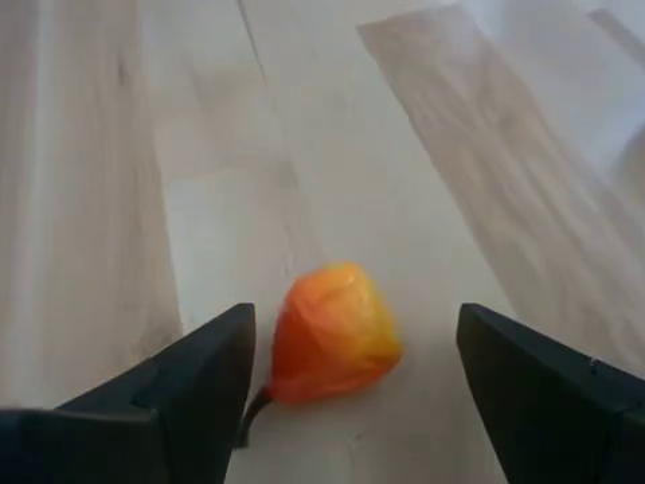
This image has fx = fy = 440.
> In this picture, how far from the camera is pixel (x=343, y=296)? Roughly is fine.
0.10 meters.
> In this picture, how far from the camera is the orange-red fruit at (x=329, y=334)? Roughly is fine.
0.09 meters.
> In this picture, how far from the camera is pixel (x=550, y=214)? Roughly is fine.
0.13 meters.
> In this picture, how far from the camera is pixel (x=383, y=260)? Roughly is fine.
0.13 meters.
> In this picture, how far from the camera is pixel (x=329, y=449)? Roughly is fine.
0.10 meters.
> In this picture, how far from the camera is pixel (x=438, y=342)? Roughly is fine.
0.11 meters.
